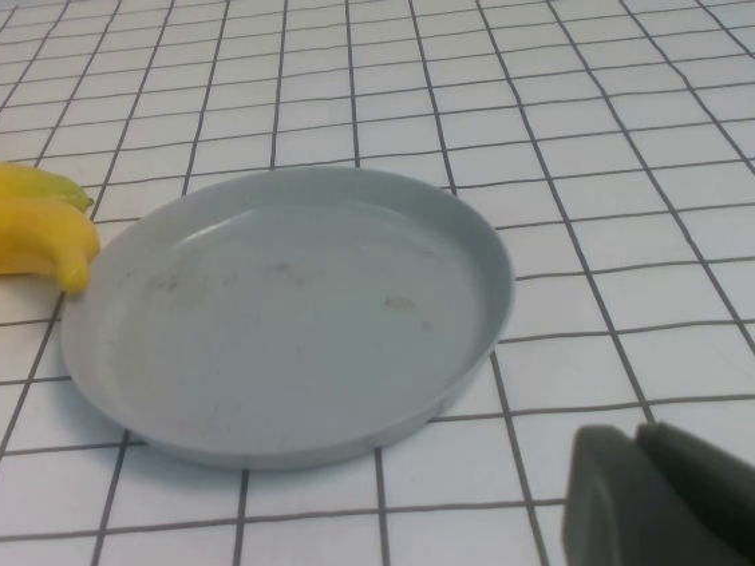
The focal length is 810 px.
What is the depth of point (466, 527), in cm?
26.8
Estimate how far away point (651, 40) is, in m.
0.53
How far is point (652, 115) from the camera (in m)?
0.46
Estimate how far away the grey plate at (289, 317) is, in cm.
33.3
